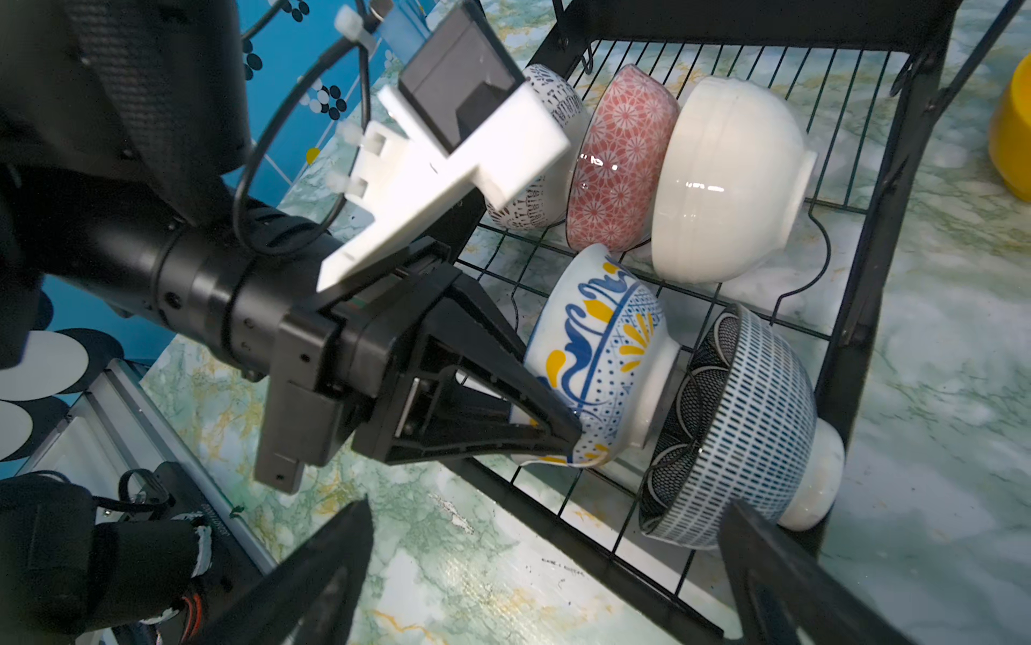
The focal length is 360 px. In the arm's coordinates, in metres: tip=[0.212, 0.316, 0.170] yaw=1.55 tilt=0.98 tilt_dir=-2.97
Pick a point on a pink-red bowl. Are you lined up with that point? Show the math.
Pink-red bowl: pixel (619, 163)
Spot straight below the gripper: (603, 522)
Offset right in the image ≈ 0.033 m
Offset up in the image ≈ 0.169 m
Image right, in the arm's axes = (cos(yaw), sin(yaw)) = (cos(1.55), sin(1.55)) = (0.021, 1.000)
Image up, in the arm's axes = (-sin(yaw), cos(yaw)) = (-1.000, 0.021)
Move = offset right × image right + offset up × image up = 0.033 × (0.021, 1.000) + 0.169 × (-1.000, 0.021) = (-0.168, 0.037) m
Target = tip + move = (0.212, 0.316) + (-0.168, 0.037) = (0.044, 0.353) m
Distance to move = √((-0.168)² + 0.037²) = 0.172 m
Lined up (within 0.02 m)? 0.172 ≥ 0.02, so no
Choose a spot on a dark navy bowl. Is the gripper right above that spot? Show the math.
Dark navy bowl: pixel (741, 425)
Spot straight below the gripper: (603, 522)
Offset right in the image ≈ 0.065 m
Offset up in the image ≈ 0.030 m
Image right, in the arm's axes = (cos(yaw), sin(yaw)) = (cos(1.55), sin(1.55)) = (0.021, 1.000)
Image up, in the arm's axes = (-sin(yaw), cos(yaw)) = (-1.000, 0.021)
Move = offset right × image right + offset up × image up = 0.065 × (0.021, 1.000) + 0.030 × (-1.000, 0.021) = (-0.029, 0.066) m
Target = tip + move = (0.212, 0.316) + (-0.029, 0.066) = (0.183, 0.382) m
Distance to move = √((-0.029)² + 0.066²) = 0.072 m
Lined up (within 0.02 m)? 0.072 ≥ 0.02, so no
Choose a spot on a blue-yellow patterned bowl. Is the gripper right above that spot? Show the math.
Blue-yellow patterned bowl: pixel (602, 345)
Spot straight below the gripper: (603, 522)
Offset right in the image ≈ 0.017 m
Offset up in the image ≈ 0.062 m
Image right, in the arm's axes = (cos(yaw), sin(yaw)) = (cos(1.55), sin(1.55)) = (0.021, 1.000)
Image up, in the arm's axes = (-sin(yaw), cos(yaw)) = (-1.000, 0.021)
Move = offset right × image right + offset up × image up = 0.017 × (0.021, 1.000) + 0.062 × (-1.000, 0.021) = (-0.062, 0.018) m
Target = tip + move = (0.212, 0.316) + (-0.062, 0.018) = (0.150, 0.334) m
Distance to move = √((-0.062)² + 0.018²) = 0.065 m
Lined up (within 0.02 m)? 0.065 ≥ 0.02, so no
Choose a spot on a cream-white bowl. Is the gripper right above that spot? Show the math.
Cream-white bowl: pixel (730, 178)
Spot straight below the gripper: (603, 522)
Offset right in the image ≈ 0.086 m
Offset up in the image ≈ 0.144 m
Image right, in the arm's axes = (cos(yaw), sin(yaw)) = (cos(1.55), sin(1.55)) = (0.021, 1.000)
Image up, in the arm's axes = (-sin(yaw), cos(yaw)) = (-1.000, 0.021)
Move = offset right × image right + offset up × image up = 0.086 × (0.021, 1.000) + 0.144 × (-1.000, 0.021) = (-0.142, 0.089) m
Target = tip + move = (0.212, 0.316) + (-0.142, 0.089) = (0.070, 0.405) m
Distance to move = √((-0.142)² + 0.089²) = 0.168 m
Lined up (within 0.02 m)? 0.168 ≥ 0.02, so no
